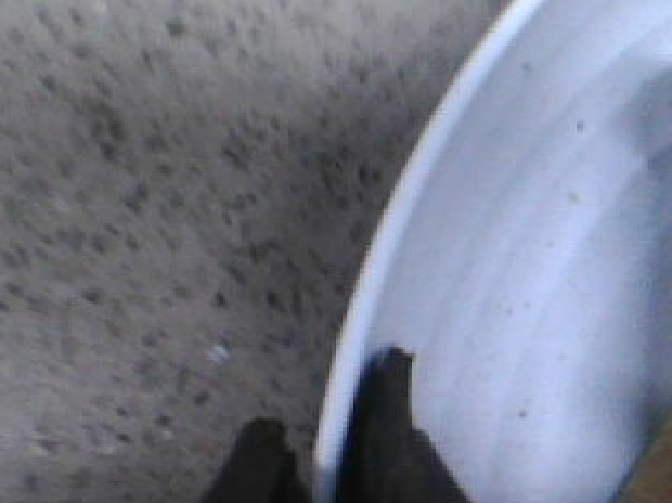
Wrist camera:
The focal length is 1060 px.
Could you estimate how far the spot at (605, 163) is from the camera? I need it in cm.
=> 16.8 centimetres
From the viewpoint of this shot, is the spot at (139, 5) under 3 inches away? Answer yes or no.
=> No
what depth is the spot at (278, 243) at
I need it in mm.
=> 164 millimetres
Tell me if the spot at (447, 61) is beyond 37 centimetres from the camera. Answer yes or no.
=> No
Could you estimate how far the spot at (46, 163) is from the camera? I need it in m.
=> 0.162 metres
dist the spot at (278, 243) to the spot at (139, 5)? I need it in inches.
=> 1.7 inches
